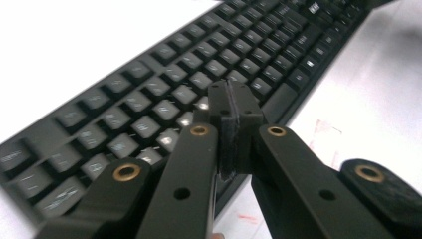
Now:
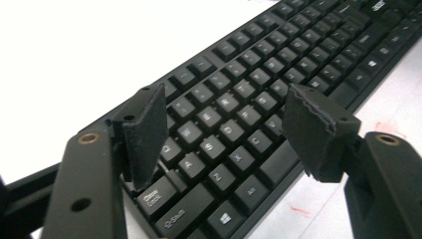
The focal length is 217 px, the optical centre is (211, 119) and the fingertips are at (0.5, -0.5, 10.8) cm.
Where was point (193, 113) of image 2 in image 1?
[128, 124]
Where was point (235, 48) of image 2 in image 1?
[175, 51]
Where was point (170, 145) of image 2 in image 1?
[101, 163]
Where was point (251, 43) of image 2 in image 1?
[192, 45]
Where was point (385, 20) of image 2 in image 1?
[320, 21]
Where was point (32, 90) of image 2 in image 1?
out of view
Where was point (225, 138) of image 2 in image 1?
[164, 150]
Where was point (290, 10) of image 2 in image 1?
[232, 11]
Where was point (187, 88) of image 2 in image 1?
[120, 96]
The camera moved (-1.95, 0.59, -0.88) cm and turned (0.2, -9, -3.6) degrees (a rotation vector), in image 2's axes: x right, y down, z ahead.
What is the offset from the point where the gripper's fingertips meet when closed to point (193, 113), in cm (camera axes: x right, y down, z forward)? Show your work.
In image 1: (128, 124)
Lens distortion: small
Corrected for the turn = (128, 124) rotated by (-0.2, 9, 3.6) degrees = (165, 121)
Shift in x = 165 - 193 = -28 px
Pixels from centre = 165 - 211 = -46 px
Depth = (focal length · move right - pixels from centre · move ahead) / shift = (217 · (-1.95) - (-46) · (-0.88)) / (-28) = (-423.15 - 40.48) / (-28) = -463.63 / (-28) = 16.6 cm
Right of the camera = (x - centre x) · depth / focal length = (193 - 211) · 16.6 / 217 = -1.4 cm
Down from the camera = (y - centre y) · depth / focal length = (113 - 119) · 16.6 / 217 = -0.5 cm
Offset = (right, down, depth) - fingertips = (-1.4, -0.5, 16.6) - (0.5, -0.5, 10.8) = (-1.9, 0.0, 5.8) cm
Is that point where the fingertips would close? no
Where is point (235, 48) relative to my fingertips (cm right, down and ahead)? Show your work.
In image 1: (175, 51)
Lens distortion: small
Corrected for the turn = (175, 51) rotated by (-0.2, 9, 3.6) degrees = (214, 52)
Shift in x = 214 - 235 = -21 px
Pixels from centre = 214 - 211 = 3 px
Depth = (focal length · move right - pixels from centre · move ahead) / shift = (217 · (-1.95) - 3 · (-0.88)) / (-21) = (-423.15 - (-2.64)) / (-21) = -420.51 / (-21) = 20.0 cm
Right of the camera = (x - centre x) · depth / focal length = (235 - 211) · 20.0 / 217 = 2.2 cm
Down from the camera = (y - centre y) · depth / focal length = (48 - 119) · 20.0 / 217 = -6.5 cm
Offset = (right, down, depth) - fingertips = (2.2, -6.5, 20.0) - (0.5, -0.5, 10.8) = (1.7, -6.0, 9.2) cm
Is that point where the fingertips would close? no
